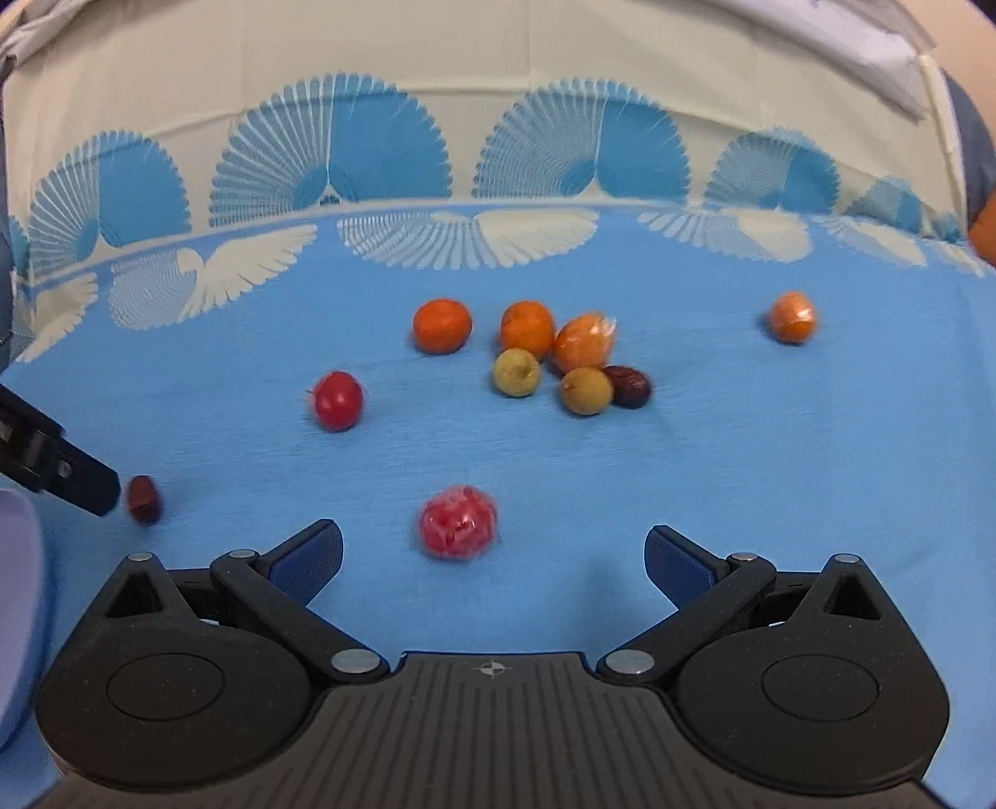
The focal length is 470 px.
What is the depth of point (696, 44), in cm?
39.3
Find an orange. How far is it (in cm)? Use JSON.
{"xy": [527, 321], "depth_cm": 25.9}
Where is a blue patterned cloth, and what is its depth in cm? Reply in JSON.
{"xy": [859, 439], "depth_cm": 21.7}
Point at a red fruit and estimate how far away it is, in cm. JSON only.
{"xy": [337, 397], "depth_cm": 22.8}
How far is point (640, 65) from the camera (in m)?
0.406
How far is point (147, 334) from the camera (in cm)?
32.8
